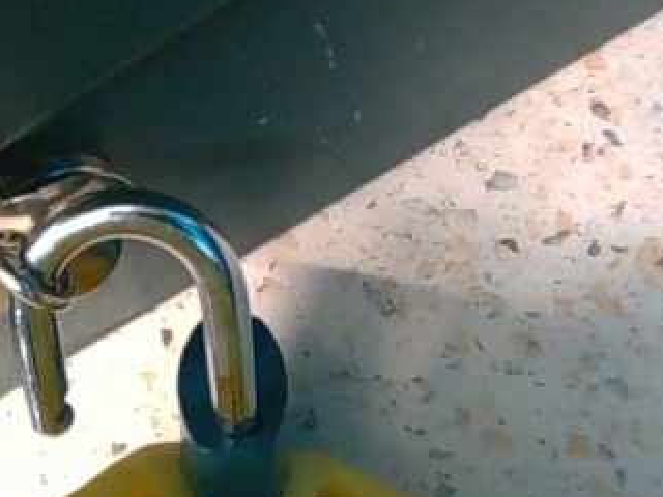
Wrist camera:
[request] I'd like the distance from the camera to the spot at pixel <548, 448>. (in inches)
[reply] 3.9
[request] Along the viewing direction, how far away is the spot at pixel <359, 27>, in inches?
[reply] 2.8
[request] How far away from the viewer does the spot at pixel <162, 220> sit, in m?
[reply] 0.063
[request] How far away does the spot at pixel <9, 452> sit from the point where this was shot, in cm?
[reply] 11.4
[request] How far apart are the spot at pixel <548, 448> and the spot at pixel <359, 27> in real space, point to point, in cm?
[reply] 5.6
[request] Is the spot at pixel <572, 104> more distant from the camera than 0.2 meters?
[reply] No
